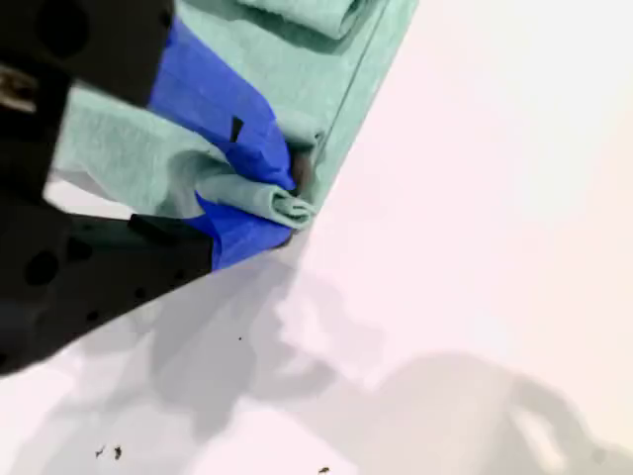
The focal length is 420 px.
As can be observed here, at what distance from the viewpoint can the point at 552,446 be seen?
4.09 inches

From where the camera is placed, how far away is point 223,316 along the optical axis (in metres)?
0.146

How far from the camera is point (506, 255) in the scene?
11.7 cm

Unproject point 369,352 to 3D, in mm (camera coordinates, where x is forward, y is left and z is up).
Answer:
(124, -9, -40)

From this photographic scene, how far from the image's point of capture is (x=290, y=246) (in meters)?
0.142

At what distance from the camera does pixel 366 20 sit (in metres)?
0.140

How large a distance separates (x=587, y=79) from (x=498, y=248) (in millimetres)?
56

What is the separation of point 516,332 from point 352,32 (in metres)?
0.112

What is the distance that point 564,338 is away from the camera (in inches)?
4.25

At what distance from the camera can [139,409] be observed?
0.488ft

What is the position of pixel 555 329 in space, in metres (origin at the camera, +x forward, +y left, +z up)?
(0.109, -0.054, -0.028)

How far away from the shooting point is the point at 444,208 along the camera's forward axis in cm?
12.5

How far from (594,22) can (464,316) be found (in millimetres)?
97

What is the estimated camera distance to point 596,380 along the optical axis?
104 mm

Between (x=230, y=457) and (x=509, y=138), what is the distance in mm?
134

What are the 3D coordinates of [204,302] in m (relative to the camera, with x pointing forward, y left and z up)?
(0.149, 0.047, -0.028)

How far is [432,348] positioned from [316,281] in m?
0.041

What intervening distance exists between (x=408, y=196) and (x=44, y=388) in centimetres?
15.9
